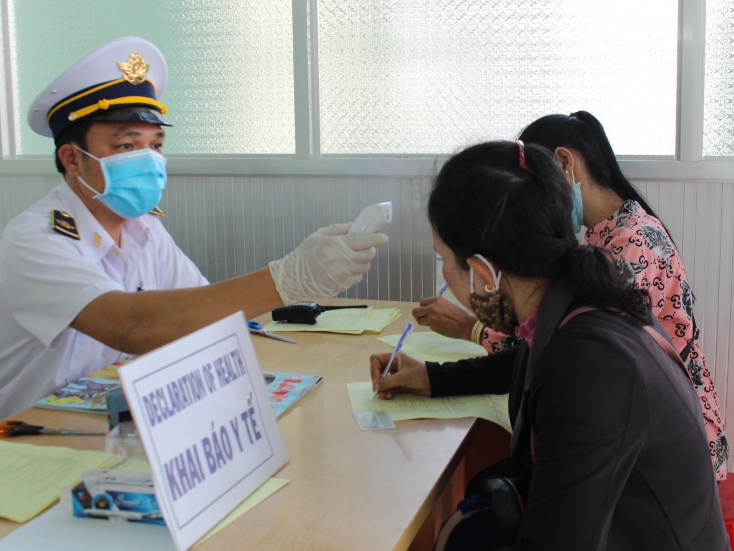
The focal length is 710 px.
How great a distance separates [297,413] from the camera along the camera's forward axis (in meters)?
1.29

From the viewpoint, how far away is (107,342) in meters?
1.41

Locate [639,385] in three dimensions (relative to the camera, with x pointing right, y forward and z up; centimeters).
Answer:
(34, 88, -14)

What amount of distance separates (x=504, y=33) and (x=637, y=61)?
41cm

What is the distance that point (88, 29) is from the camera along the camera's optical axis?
2.63m

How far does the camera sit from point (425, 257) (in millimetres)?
2340

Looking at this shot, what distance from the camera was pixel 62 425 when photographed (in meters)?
1.23

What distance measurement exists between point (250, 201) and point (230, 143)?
237 millimetres

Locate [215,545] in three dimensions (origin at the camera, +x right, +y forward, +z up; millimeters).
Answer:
(-179, 846, -319)

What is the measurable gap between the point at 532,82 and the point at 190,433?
172 centimetres

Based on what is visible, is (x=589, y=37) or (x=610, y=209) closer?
(x=610, y=209)

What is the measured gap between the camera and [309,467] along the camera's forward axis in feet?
3.46

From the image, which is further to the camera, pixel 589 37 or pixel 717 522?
pixel 589 37

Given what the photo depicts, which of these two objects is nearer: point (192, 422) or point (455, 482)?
point (192, 422)

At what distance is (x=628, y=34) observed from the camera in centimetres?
210

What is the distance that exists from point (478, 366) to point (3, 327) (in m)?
1.05

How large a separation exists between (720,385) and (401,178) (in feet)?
3.80

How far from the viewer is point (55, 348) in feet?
5.11

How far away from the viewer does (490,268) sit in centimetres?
108

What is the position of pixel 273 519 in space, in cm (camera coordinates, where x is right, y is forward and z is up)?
(-12, 90, -31)

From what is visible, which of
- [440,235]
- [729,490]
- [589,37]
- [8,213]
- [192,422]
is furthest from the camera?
[8,213]

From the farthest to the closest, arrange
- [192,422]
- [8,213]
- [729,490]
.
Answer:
[8,213]
[729,490]
[192,422]

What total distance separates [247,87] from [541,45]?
3.27 feet
